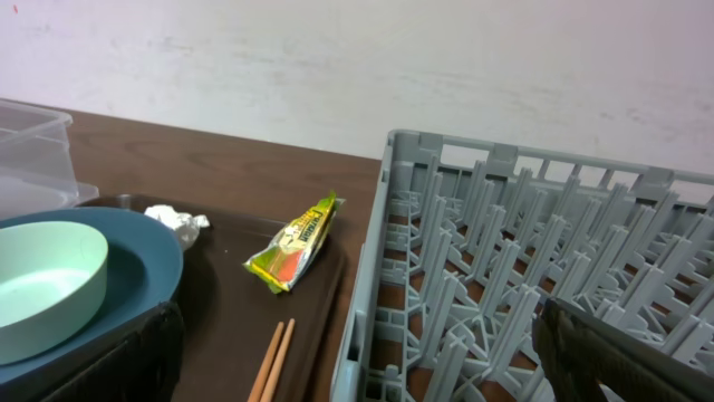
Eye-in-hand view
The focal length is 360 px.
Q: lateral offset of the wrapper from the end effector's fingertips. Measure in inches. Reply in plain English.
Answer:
Roughly 2.5 inches left for the wrapper.
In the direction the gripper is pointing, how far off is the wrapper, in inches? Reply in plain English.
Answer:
I'd say 9.7 inches.
